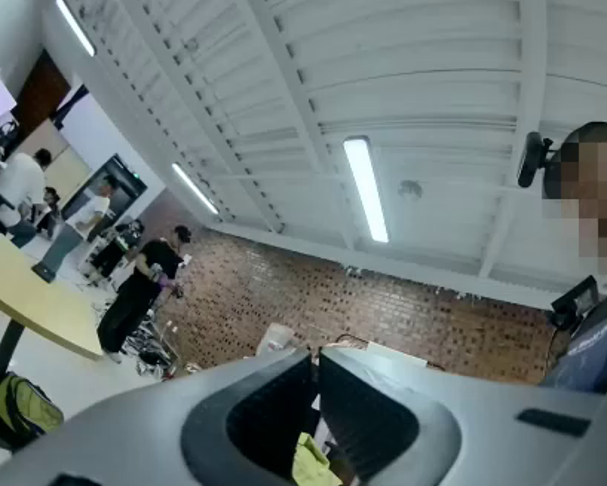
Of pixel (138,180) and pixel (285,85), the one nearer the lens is pixel (285,85).
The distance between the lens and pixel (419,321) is two hundred twelve centimetres.
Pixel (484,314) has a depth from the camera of one hundred eighty-seven centimetres.
